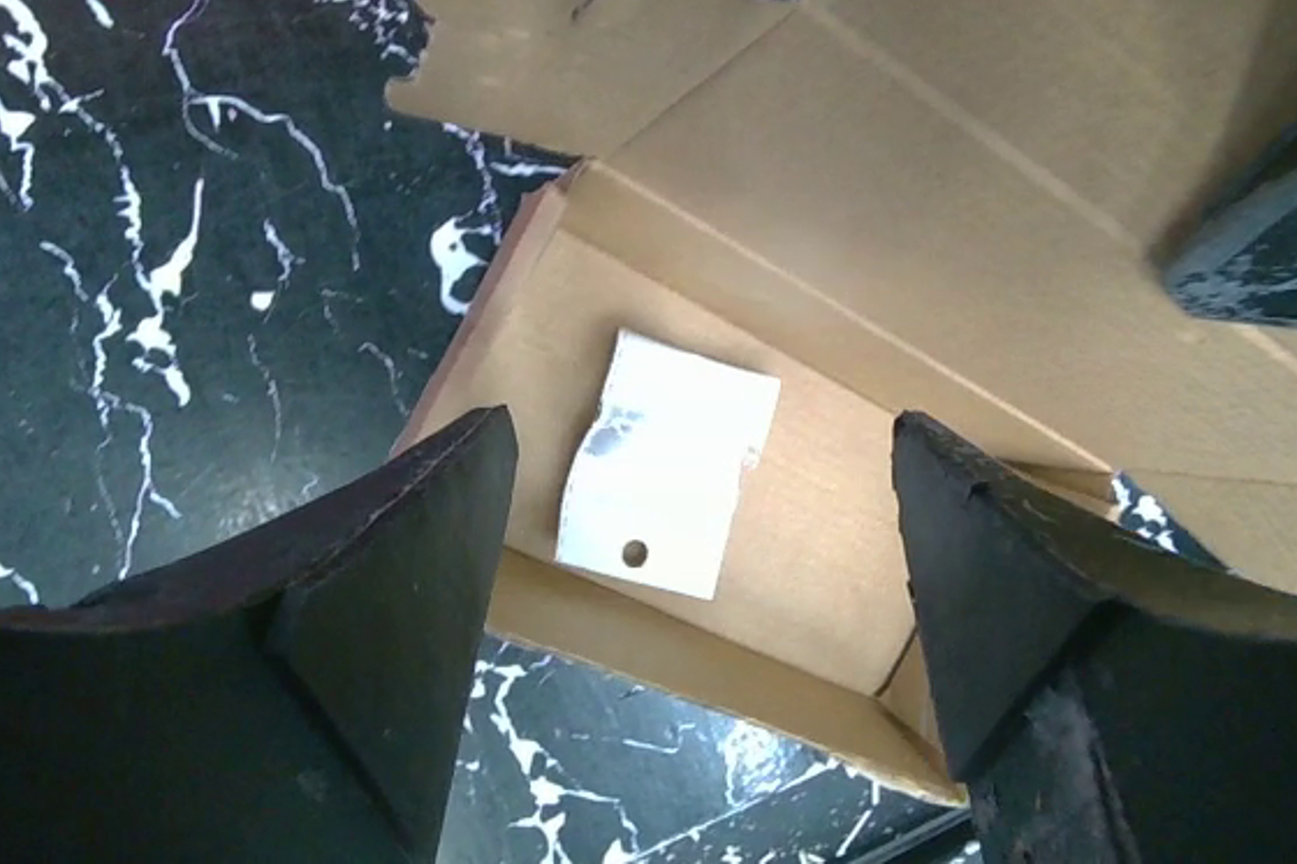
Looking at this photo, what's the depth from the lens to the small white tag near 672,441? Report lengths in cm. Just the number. 26
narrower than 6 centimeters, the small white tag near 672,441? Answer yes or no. yes
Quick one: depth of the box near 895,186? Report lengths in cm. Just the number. 16
